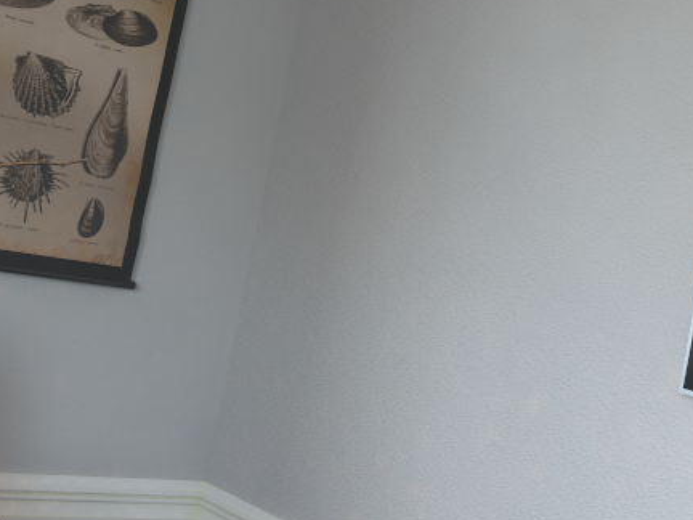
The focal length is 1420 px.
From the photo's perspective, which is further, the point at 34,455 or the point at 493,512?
the point at 34,455

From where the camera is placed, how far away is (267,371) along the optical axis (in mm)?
4013

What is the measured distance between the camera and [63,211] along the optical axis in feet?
12.2

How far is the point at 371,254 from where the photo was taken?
3737 mm

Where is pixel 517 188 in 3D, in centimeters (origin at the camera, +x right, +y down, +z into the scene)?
(40, -17, 337)

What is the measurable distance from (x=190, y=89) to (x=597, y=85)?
4.06 feet

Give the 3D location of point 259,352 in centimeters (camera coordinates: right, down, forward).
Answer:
(-25, 26, 405)

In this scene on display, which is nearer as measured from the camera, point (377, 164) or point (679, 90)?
point (679, 90)

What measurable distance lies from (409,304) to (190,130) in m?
0.84

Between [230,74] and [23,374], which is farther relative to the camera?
[230,74]

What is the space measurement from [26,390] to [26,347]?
12 centimetres

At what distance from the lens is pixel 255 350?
407cm

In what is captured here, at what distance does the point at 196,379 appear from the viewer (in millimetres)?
4097

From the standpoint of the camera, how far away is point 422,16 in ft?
12.1

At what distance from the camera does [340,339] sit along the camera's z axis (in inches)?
149

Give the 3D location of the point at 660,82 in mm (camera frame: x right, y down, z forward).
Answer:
(681, -386, 3078)

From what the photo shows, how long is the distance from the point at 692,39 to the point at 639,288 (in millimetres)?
544

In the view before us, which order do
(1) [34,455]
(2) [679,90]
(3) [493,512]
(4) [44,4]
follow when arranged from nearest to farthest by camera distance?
(2) [679,90] < (3) [493,512] < (4) [44,4] < (1) [34,455]

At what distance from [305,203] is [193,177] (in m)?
0.32

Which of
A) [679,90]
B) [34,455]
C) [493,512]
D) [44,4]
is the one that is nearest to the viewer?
[679,90]

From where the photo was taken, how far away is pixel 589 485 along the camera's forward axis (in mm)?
3099

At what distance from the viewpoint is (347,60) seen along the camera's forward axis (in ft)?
12.9

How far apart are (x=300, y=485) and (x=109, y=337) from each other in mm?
651
